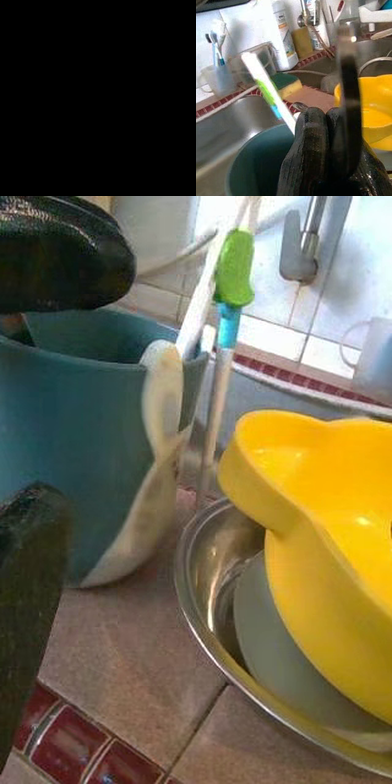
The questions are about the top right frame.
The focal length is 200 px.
The depth of the toothbrush seen at (x=266, y=91) is 165 millimeters.
The z-distance from the camera to the point at (x=316, y=99) is 395 millimeters.
Relative to the camera, the point at (x=303, y=139) sits at a depth of 67 millimeters.
